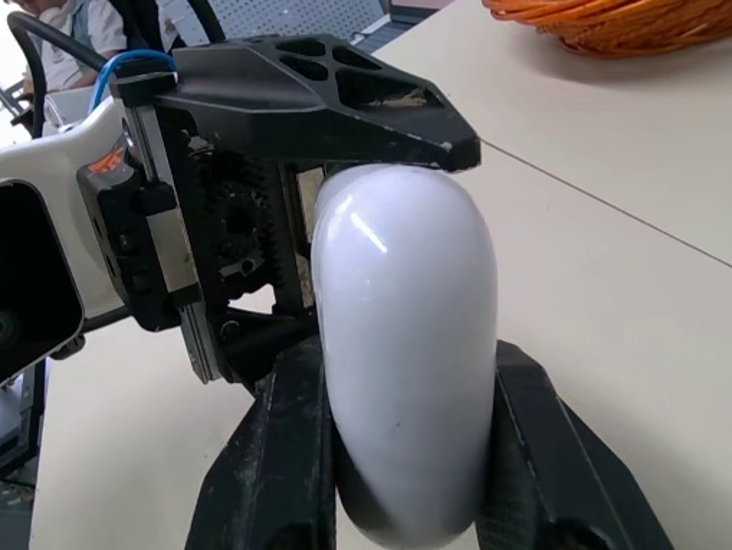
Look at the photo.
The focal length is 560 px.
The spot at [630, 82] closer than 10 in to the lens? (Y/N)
N
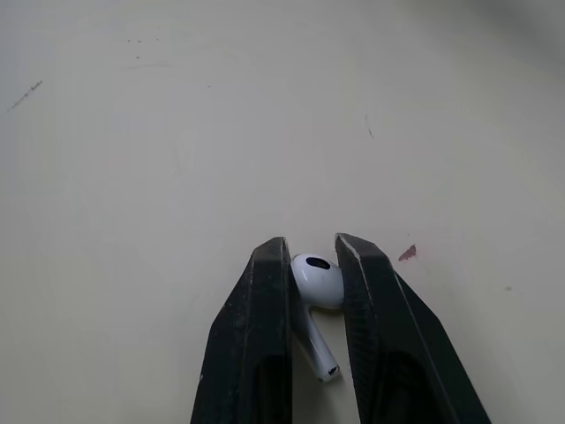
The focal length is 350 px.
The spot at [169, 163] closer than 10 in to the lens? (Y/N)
Y
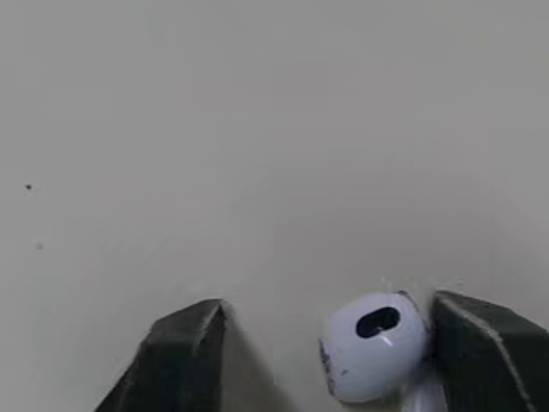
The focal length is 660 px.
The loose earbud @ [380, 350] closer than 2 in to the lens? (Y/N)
N
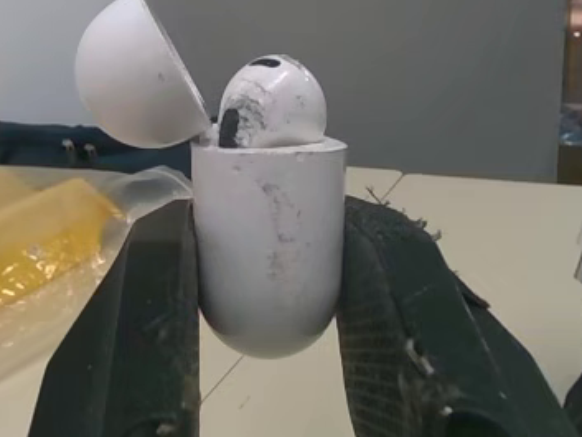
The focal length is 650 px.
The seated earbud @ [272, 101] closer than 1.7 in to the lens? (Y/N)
N
